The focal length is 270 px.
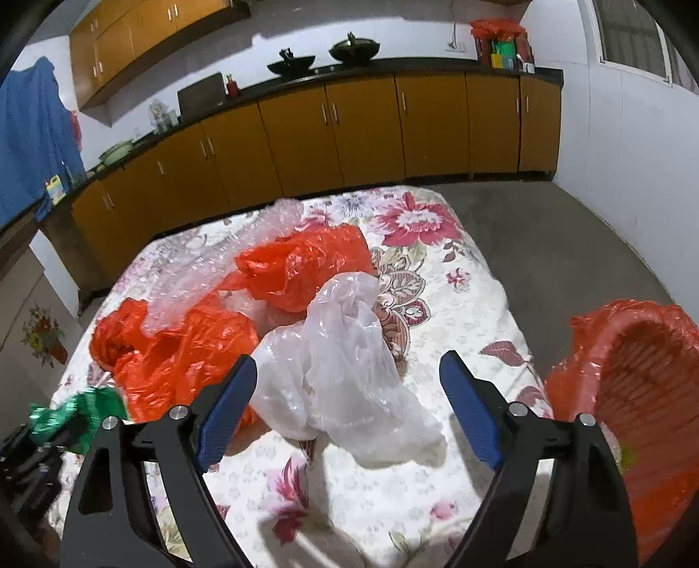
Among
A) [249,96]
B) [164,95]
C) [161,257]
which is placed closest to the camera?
[161,257]

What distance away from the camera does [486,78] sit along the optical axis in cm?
104.4

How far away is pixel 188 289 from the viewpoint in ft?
0.46

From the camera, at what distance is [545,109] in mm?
1088

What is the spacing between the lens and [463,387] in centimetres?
9.1

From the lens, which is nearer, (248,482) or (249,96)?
(248,482)

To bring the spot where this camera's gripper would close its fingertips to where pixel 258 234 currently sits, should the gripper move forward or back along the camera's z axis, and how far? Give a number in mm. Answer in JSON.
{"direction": "forward", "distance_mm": 23}

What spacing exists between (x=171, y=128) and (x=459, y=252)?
178.8 cm

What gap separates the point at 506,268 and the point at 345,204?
846 millimetres

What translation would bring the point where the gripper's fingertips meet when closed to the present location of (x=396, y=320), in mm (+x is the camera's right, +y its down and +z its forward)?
(36, -8, 73)

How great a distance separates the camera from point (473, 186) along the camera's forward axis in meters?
1.48

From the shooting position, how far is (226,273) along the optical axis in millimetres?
144

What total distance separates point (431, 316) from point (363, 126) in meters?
1.41

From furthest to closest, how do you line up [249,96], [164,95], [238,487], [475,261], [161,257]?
[164,95], [249,96], [161,257], [475,261], [238,487]

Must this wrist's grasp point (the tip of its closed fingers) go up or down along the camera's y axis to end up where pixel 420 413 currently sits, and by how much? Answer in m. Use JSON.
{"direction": "down", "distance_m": 0.028}

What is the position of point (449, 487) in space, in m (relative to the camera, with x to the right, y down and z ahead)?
(0.054, 0.109, 0.106)

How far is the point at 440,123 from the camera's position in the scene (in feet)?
4.16

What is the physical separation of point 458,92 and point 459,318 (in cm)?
153.1

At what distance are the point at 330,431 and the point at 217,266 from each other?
110 mm

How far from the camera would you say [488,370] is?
15.3cm

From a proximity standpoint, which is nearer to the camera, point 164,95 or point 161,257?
point 161,257

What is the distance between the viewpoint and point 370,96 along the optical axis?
3.869ft

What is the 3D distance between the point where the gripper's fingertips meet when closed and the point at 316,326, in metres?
0.02

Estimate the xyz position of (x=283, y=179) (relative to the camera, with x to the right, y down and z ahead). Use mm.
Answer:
(-386, -620, 1491)

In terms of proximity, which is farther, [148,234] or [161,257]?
[148,234]

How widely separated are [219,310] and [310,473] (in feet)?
0.37

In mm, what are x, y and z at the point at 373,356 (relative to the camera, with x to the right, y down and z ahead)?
(11, 33, 120)
